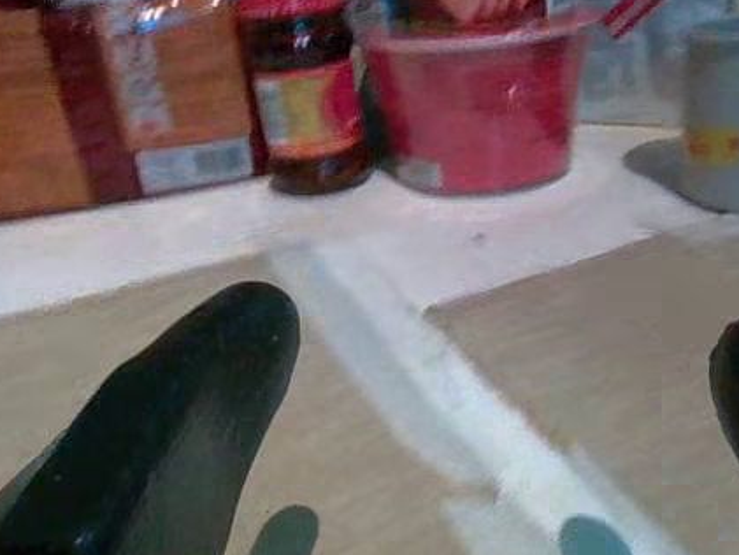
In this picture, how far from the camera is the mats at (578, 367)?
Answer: That's 228 millimetres.
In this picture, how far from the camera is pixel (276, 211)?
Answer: That's 395 millimetres.
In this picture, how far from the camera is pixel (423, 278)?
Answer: That's 302 millimetres.
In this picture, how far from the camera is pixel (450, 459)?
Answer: That's 199 millimetres.
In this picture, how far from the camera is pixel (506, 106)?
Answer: That's 347 millimetres.
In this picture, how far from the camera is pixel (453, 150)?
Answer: That's 364 millimetres.
